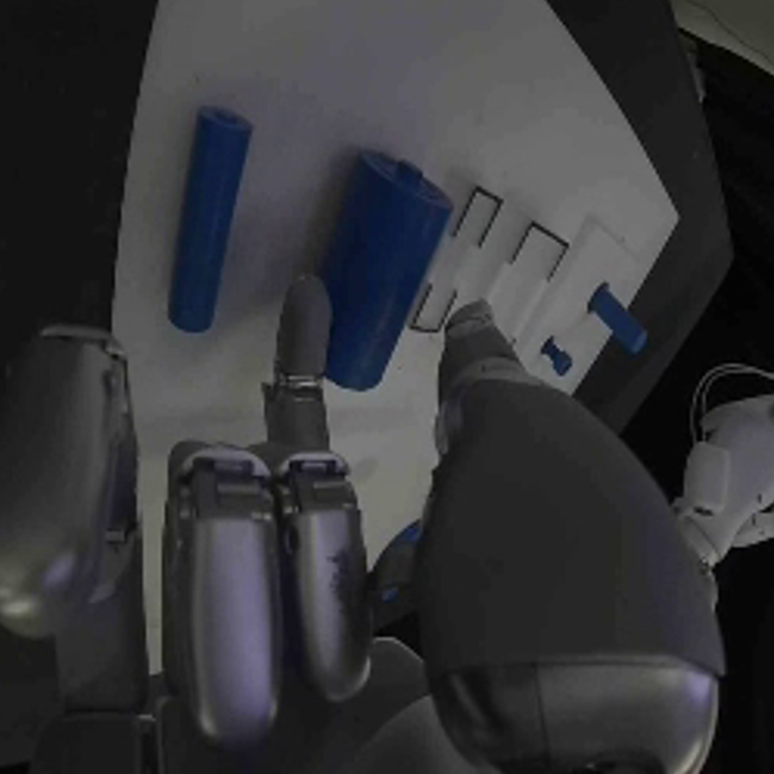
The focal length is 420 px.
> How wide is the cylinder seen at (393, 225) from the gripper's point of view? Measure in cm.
3.0cm
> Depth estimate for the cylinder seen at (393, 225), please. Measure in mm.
116mm
